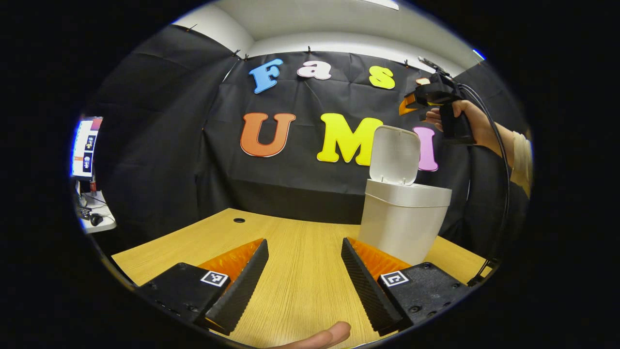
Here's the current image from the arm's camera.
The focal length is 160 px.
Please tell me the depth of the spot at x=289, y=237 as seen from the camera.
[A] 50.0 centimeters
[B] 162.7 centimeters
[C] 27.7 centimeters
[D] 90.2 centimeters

A

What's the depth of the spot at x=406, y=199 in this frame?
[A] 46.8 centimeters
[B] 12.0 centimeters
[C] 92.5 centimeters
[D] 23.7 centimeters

D

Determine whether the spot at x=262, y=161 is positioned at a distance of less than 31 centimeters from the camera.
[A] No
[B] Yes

A

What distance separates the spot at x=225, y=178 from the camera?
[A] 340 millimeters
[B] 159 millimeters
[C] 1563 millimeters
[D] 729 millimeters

D

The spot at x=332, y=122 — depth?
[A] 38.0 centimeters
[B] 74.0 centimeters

B

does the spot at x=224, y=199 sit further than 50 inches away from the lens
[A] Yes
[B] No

B

